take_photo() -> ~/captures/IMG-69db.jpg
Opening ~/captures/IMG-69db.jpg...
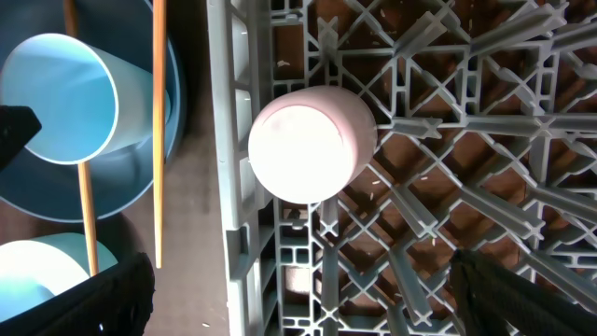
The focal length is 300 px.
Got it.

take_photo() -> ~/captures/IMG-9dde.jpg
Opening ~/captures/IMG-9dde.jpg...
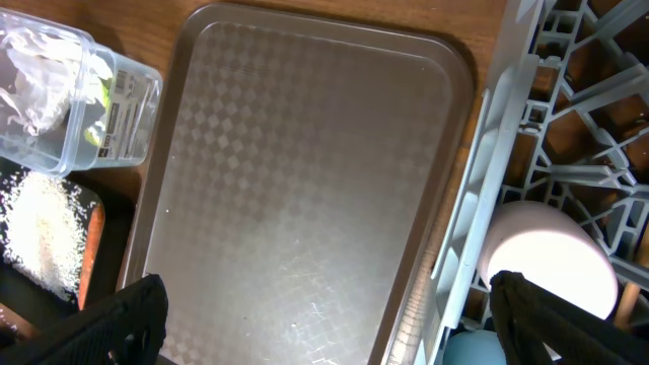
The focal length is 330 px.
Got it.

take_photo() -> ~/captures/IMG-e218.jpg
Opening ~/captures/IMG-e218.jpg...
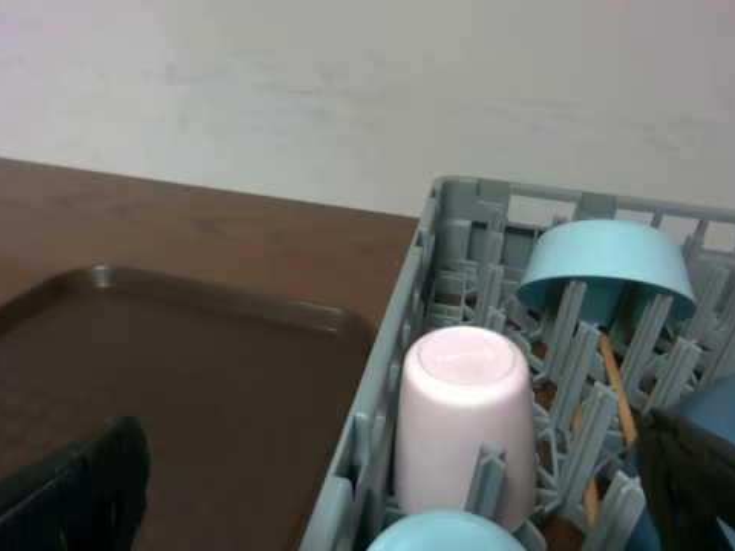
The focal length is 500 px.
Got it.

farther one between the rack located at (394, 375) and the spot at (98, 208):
The spot at (98, 208)
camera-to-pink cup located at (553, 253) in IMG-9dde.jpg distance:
0.17 m
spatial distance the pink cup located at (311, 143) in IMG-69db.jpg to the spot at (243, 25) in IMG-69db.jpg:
0.09 m
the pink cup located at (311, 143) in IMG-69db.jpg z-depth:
0.15 m
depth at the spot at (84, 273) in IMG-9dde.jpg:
0.38 m
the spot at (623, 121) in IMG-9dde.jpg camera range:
0.24 m
